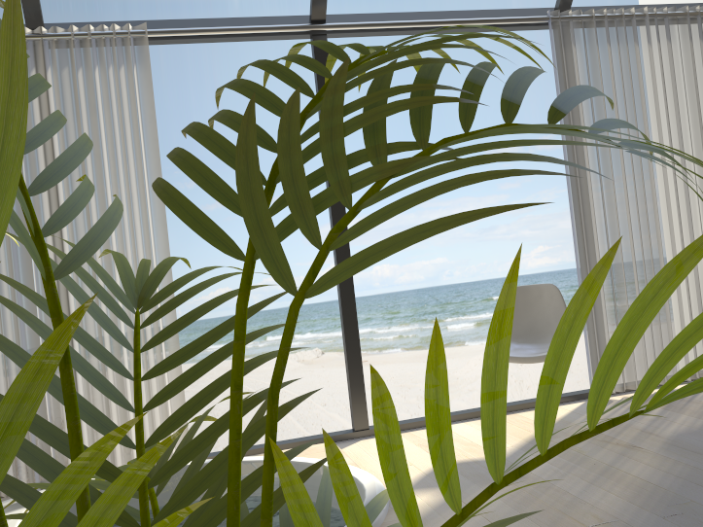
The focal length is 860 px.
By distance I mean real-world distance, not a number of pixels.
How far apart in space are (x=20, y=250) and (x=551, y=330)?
8.24ft

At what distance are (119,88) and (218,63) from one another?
10809 millimetres

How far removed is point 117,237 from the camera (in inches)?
159

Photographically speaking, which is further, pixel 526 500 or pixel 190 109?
pixel 190 109

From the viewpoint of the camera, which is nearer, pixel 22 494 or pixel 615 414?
pixel 22 494

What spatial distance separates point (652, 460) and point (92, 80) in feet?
9.59

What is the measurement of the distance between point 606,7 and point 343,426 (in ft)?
36.1

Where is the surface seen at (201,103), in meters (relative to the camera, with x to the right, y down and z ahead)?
(-2.49, -2.67, 14.36)

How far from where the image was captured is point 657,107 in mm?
4617

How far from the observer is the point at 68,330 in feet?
1.17

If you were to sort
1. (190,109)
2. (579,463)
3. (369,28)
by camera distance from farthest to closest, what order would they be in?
(190,109) → (369,28) → (579,463)

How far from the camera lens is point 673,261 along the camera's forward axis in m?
0.45

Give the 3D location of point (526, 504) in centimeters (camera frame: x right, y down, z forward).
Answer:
(61, 83, 300)

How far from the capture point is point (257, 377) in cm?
1454

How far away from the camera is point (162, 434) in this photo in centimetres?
72

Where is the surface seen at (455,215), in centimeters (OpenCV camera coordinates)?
(6, -3, 51)

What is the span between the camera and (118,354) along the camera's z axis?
4.01 meters

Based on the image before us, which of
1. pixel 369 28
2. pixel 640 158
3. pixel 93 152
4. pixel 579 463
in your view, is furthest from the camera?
pixel 640 158

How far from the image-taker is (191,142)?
1432 centimetres

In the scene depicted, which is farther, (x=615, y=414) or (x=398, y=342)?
(x=398, y=342)

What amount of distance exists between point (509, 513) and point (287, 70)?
8.07 ft

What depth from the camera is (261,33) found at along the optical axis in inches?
168

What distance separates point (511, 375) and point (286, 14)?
289 inches
